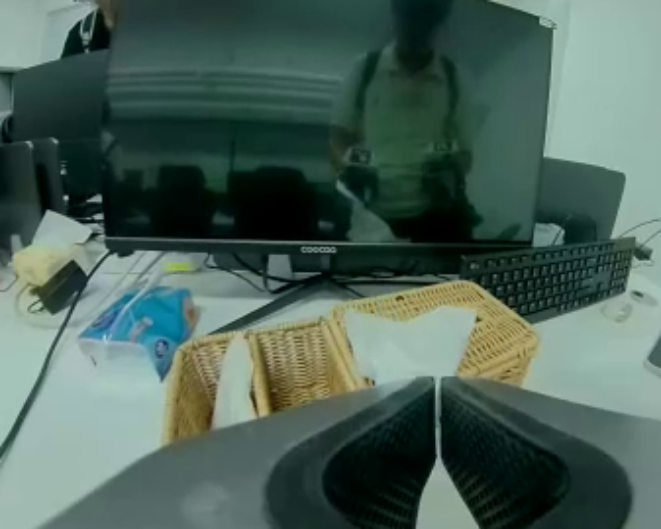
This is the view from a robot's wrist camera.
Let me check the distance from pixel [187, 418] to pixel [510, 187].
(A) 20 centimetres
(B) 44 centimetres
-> B
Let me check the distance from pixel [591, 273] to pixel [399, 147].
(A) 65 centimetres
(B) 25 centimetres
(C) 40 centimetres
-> C
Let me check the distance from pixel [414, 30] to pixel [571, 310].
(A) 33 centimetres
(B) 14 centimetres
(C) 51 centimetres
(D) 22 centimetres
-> C
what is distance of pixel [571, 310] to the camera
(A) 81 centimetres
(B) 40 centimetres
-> B
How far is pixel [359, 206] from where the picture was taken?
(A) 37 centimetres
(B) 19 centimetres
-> A
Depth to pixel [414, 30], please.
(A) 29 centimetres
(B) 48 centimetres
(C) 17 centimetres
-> A
